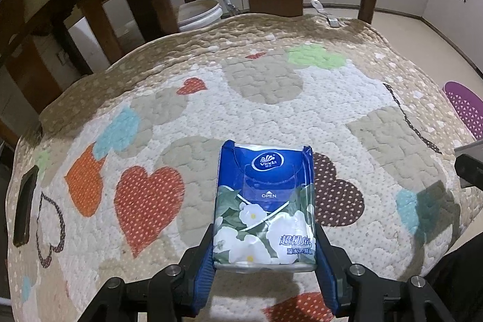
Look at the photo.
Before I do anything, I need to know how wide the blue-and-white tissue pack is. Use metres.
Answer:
0.049
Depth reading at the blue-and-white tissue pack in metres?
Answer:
0.097
